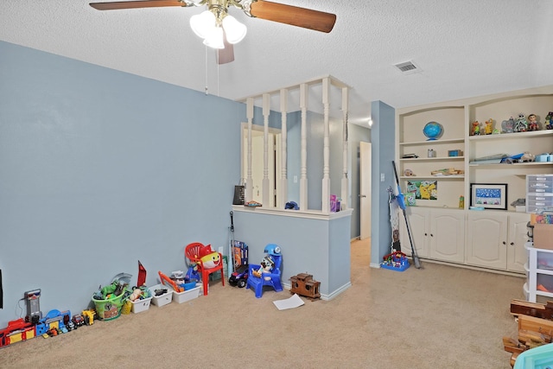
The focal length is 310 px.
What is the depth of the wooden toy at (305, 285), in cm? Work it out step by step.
Edge pixels: (290, 285), (320, 285)
Real span ≈ 30.4 cm
Span in the image = 320 − 290 = 30 px
Distance from the camera = focal length × real span ÷ span in the image = 310 × 30.4 ÷ 30 = 314.1 cm
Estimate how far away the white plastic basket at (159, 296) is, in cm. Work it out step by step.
Edge pixels: (149, 290), (172, 290)
Real span ≈ 23.0 cm
Span in the image = 172 − 149 = 23 px
Distance from the camera = focal length × real span ÷ span in the image = 310 × 23.0 ÷ 23 = 310.0 cm
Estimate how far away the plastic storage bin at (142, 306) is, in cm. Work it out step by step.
Edge pixels: (131, 307), (150, 304)
Real span ≈ 18.1 cm
Span in the image = √((150 − 131)² + (307 − 304)²) = 19 px
Distance from the camera = focal length × real span ÷ span in the image = 310 × 18.1 ÷ 19 = 295.3 cm
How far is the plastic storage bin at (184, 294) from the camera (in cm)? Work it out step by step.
Edge pixels: (172, 298), (200, 292)
Real span ≈ 29.2 cm
Span in the image = √((200 − 172)² + (298 − 292)²) = 29 px
Distance from the camera = focal length × real span ÷ span in the image = 310 × 29.2 ÷ 29 = 312.1 cm
